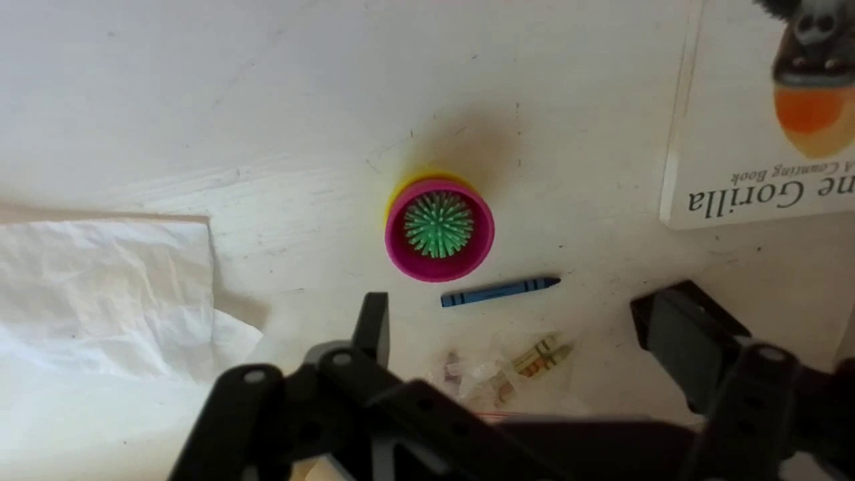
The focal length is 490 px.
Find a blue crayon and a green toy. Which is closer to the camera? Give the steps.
Blue crayon: at (501, 292), depth: about 34.3 cm
Green toy: at (439, 225), depth: about 26.8 cm
Comparison: 26.8 < 34.3
Closer to the camera: green toy
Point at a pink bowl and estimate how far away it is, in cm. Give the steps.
Pixel: (434, 269)
Edge pixels: (385, 229), (494, 229)
Apparent size = 494 - 385 = 109 px
True size: about 5.8 cm
Distance from the camera = focal length * true size / apparent size = 490 * 5.8 / 109 = 26.1 cm
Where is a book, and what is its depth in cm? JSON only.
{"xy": [755, 194], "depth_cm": 31.9}
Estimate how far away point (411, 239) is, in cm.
27.0
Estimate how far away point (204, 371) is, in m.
0.330
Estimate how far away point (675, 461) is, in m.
0.085
